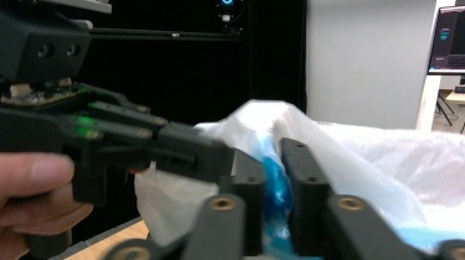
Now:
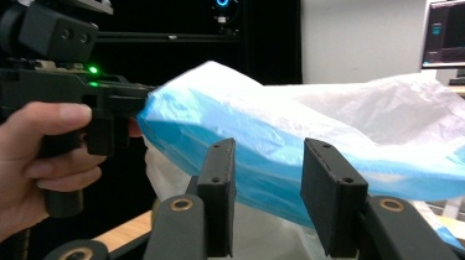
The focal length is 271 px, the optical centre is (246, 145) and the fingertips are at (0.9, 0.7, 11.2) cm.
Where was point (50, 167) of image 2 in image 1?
[26, 214]
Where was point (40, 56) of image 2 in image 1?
[7, 80]
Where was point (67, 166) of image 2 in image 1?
[48, 211]
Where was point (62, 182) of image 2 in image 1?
[44, 226]
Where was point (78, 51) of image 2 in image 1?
[63, 67]
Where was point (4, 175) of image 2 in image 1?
out of view
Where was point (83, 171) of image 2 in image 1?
[69, 212]
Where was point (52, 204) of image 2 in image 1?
[34, 245]
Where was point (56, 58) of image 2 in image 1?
[31, 81]
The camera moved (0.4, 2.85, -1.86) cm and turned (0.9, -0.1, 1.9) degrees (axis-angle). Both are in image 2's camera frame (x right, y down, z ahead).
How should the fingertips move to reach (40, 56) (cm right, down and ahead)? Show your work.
In image 1: (7, 80)
Lens distortion: small
With the camera's turn undone = (7, 80) rotated by (-0.9, 0.1, -1.9) degrees = (7, 92)
Parallax in y = 92 - 56 = 36 px
Pixels from centre = 92 - 145 = -53 px
Depth = (focal length · move down - pixels from centre · move ahead) / parallax = (271 · 2.85 - (-53) · (-1.86)) / 36 = (772.35 - 98.58) / 36 = 673.77 / 36 = 18.7 cm
Right of the camera ≈ -14.4 cm
Down from the camera ≈ -6.2 cm
Offset = (right, down, depth) - fingertips = (-14.4, -6.2, 18.7) - (0.9, 0.7, 11.2) = (-15.3, -6.9, 7.5) cm
Would closing now pinch that exact spot? no
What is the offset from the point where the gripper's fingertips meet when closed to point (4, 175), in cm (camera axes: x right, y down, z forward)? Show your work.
In image 1: out of view, so can't triangulate
Depth by eye ≈ 17.6 cm
Right of the camera ≈ -15.9 cm
Down from the camera ≈ 2.0 cm
Offset = (right, down, depth) - fingertips = (-15.9, 2.0, 17.6) - (0.9, 0.7, 11.2) = (-16.8, 1.3, 6.4) cm
Would closing now pinch that exact spot? no
